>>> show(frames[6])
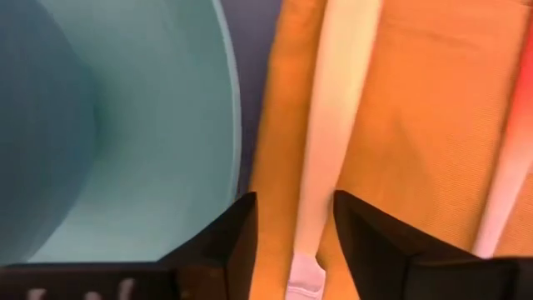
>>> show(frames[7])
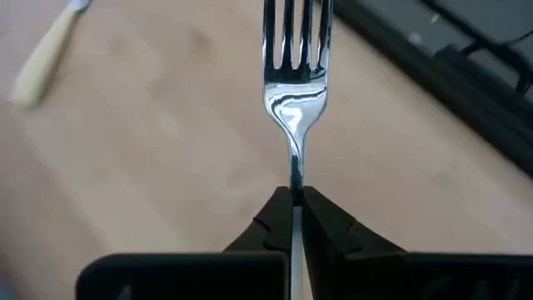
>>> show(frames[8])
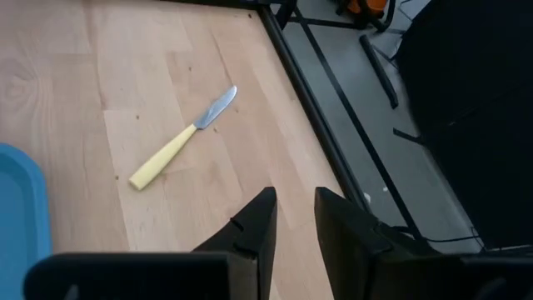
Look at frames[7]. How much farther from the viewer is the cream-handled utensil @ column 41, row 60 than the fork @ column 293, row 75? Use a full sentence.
The extra depth of the cream-handled utensil @ column 41, row 60 over the fork @ column 293, row 75 is 15.8 cm.
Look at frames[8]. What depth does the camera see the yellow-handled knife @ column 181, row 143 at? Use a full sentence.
The camera is separated from the yellow-handled knife @ column 181, row 143 by 34.9 cm.
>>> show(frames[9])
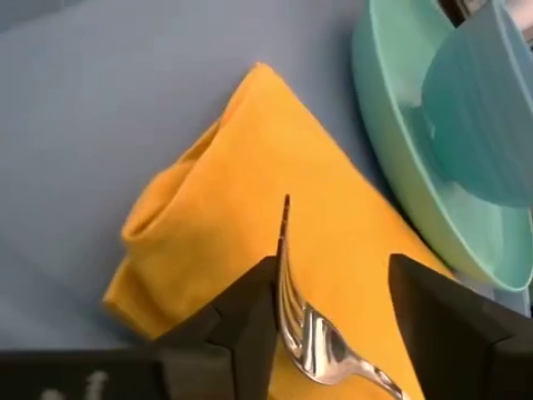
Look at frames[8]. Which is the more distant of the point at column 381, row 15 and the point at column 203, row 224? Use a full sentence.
Looking at the point at column 381, row 15 and the point at column 203, row 224, the one further back is the point at column 381, row 15.
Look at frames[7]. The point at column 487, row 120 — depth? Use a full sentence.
By my estimate, the point at column 487, row 120 is 22.7 cm from the camera.
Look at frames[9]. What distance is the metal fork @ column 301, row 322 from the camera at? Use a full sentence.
The metal fork @ column 301, row 322 lies at roughly 10.6 cm from the camera.
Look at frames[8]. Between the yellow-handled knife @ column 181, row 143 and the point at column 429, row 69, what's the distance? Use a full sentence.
The distance from the yellow-handled knife @ column 181, row 143 to the point at column 429, row 69 is 230.8 cm.
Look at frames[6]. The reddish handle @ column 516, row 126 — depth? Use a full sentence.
The reddish handle @ column 516, row 126 appears at a camera distance of 9.5 cm.
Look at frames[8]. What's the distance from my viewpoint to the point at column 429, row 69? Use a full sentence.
Measured from the camera, the point at column 429, row 69 is 209.0 cm away.
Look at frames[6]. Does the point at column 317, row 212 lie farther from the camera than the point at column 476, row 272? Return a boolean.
true
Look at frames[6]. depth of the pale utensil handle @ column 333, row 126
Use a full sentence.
The scene depth at the pale utensil handle @ column 333, row 126 is 10.3 cm.
